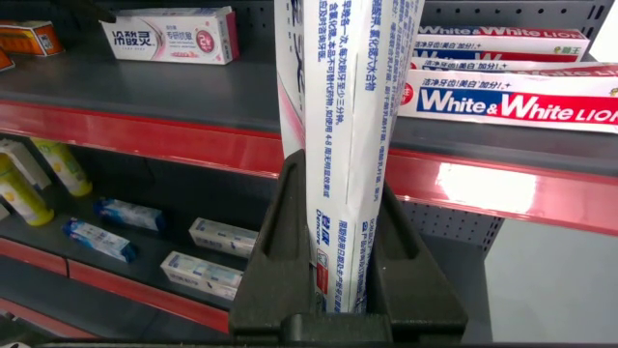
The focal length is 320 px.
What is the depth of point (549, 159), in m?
0.22
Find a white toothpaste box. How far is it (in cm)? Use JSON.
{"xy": [222, 237], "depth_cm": 71.5}
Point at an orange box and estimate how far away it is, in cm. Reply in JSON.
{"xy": [29, 38], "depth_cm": 52.0}
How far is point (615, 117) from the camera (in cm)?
23.7
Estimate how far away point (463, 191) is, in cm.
24.3
